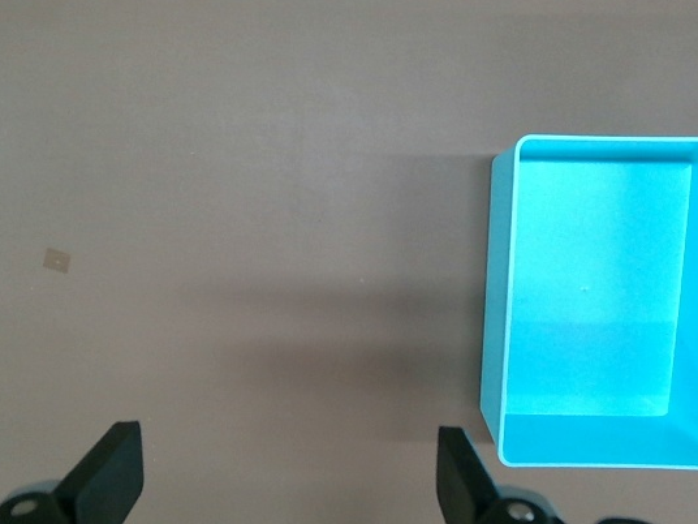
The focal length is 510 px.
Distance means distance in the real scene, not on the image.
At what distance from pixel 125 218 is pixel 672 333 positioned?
2.102 feet

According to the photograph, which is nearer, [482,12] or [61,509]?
[61,509]

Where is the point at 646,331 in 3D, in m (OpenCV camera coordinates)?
(0.342, 0.080, 0.591)

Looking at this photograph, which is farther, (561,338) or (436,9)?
(561,338)

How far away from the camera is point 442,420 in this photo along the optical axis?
1.968 feet

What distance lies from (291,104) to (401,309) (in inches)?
10.28

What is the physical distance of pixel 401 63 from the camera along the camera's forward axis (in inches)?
21.59

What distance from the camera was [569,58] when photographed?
55.2 centimetres

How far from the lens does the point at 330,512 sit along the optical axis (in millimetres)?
612

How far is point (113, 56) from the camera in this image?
1.770 ft

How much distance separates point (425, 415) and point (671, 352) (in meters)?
0.293

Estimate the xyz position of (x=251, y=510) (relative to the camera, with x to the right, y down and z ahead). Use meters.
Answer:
(-0.118, 0.302, 0.609)

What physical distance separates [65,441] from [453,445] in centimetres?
61.3

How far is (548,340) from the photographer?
590 millimetres

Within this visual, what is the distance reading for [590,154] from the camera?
54.2 cm

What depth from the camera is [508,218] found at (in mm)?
493

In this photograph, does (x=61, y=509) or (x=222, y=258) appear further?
(x=222, y=258)

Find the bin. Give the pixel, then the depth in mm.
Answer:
(500, 292), 515 mm
